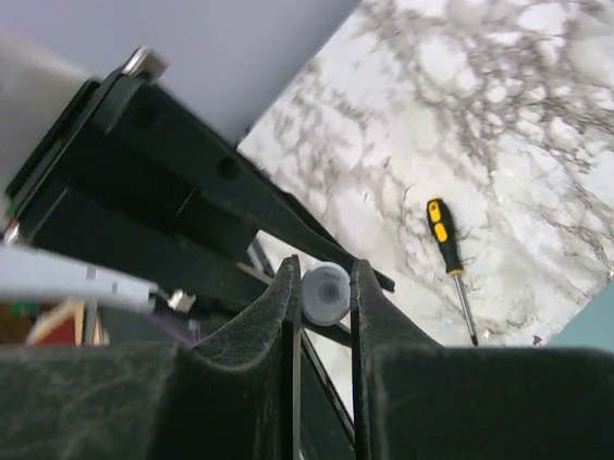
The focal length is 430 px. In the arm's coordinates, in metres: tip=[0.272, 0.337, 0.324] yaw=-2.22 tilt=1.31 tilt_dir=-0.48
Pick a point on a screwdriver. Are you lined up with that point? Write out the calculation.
Screwdriver: pixel (441, 223)
Where the gripper would land if lowered straight down: (527, 339)
Offset right in the image ~ -0.066 m
Offset up in the image ~ 0.123 m
Image right, in the arm's axes = (cos(yaw), sin(yaw)) = (cos(-2.22), sin(-2.22)) = (-0.605, -0.797)
Image up, in the arm's axes = (-sin(yaw), cos(yaw)) = (0.797, -0.605)
Move = offset right * image right + offset up * image up = -0.066 * (-0.605, -0.797) + 0.123 * (0.797, -0.605) = (0.138, -0.022) m
Target = tip + move = (0.272, 0.337) + (0.138, -0.022) = (0.410, 0.315) m
Length of the move = sqrt(0.138**2 + (-0.022)**2) = 0.140 m
Lined up (within 0.02 m)? 0.140 >= 0.02, so no
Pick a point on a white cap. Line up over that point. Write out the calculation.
White cap: pixel (328, 308)
Where the gripper would land if lowered straight down: (527, 339)
Offset right in the image ~ 0.004 m
Offset up in the image ~ -0.015 m (measured in the arm's xy plane; from this camera angle, the point appears above the landing spot)
Image right, in the arm's axes = (cos(yaw), sin(yaw)) = (cos(-2.22), sin(-2.22)) = (-0.605, -0.797)
Image up, in the arm's axes = (-sin(yaw), cos(yaw)) = (0.797, -0.605)
Move = offset right * image right + offset up * image up = 0.004 * (-0.605, -0.797) + (-0.015) * (0.797, -0.605) = (-0.014, 0.006) m
Target = tip + move = (0.272, 0.337) + (-0.014, 0.006) = (0.258, 0.343) m
Length of the move = sqrt((-0.014)**2 + 0.006**2) = 0.015 m
Lined up before moving (within 0.02 m)? 0.015 < 0.02, so yes
